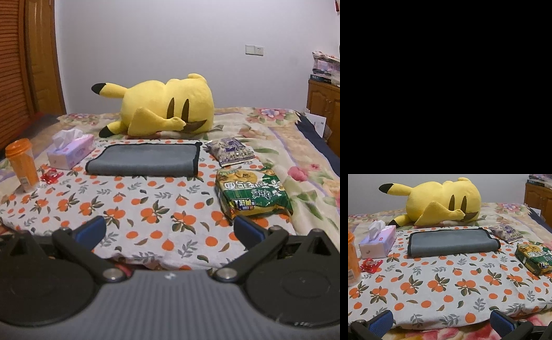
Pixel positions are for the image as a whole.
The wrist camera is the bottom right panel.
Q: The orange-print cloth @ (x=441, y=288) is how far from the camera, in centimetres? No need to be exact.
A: 34 cm.
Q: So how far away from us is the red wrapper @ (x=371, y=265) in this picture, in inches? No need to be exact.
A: 16 in.
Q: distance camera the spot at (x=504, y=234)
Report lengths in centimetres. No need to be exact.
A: 58 cm.
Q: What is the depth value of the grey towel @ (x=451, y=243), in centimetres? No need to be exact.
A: 50 cm.
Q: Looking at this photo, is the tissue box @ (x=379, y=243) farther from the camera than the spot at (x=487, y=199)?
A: No.
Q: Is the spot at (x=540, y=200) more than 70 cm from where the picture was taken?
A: Yes.
